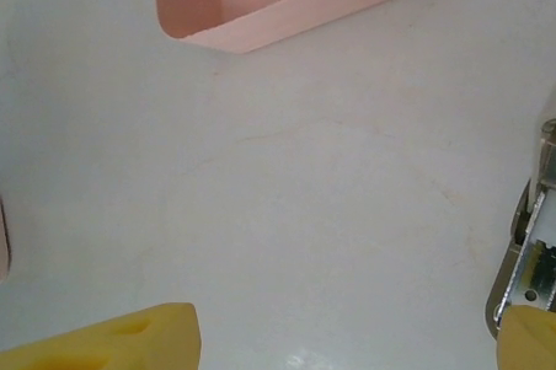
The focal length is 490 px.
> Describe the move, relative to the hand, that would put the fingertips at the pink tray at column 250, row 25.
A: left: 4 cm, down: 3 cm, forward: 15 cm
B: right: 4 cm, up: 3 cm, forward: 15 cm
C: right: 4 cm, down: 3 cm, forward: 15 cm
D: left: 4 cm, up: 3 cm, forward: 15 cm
D
